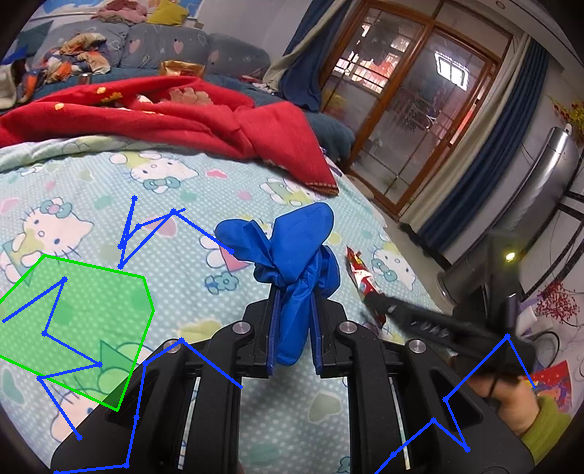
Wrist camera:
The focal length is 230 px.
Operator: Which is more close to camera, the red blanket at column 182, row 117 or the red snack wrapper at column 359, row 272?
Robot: The red snack wrapper.
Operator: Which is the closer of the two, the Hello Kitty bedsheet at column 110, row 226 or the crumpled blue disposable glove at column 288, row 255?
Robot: The crumpled blue disposable glove.
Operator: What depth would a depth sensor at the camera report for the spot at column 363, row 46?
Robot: 71.3 inches.
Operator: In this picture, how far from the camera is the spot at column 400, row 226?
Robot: 78.5 inches.
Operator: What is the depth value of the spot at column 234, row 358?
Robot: 2.4 inches.
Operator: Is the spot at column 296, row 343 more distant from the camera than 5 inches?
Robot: No.
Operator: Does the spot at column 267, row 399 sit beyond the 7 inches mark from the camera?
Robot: No.
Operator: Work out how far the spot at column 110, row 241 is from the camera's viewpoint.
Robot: 6.0 inches.
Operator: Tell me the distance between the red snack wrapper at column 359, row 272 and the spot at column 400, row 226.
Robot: 78.3 inches.
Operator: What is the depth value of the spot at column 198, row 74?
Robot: 21.1 inches.
